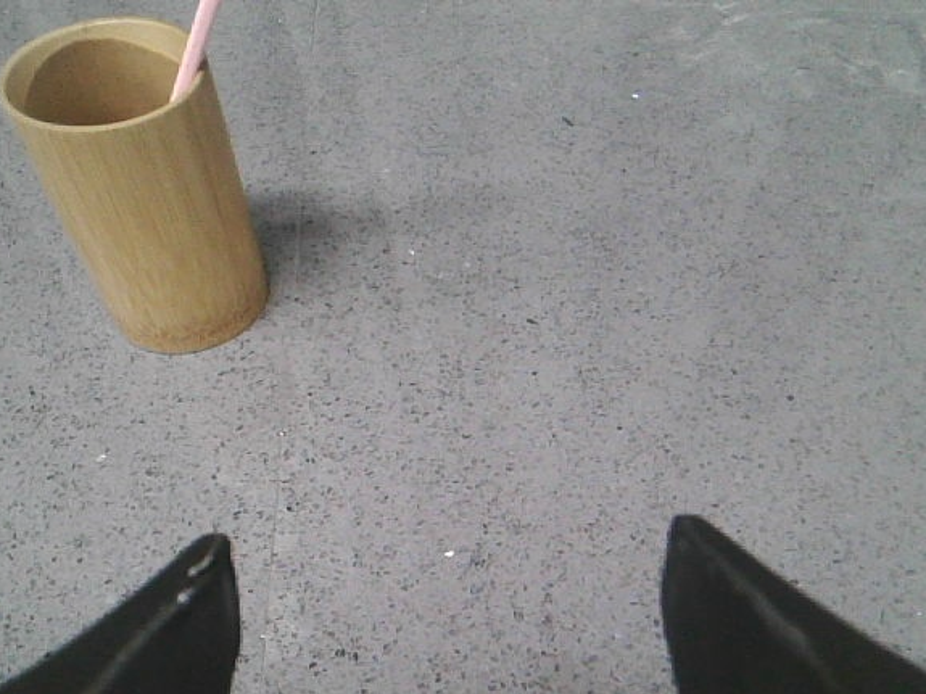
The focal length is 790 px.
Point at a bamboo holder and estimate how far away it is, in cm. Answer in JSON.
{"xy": [136, 168], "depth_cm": 30.2}
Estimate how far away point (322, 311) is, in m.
0.408
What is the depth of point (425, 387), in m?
0.378
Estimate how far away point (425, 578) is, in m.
0.318
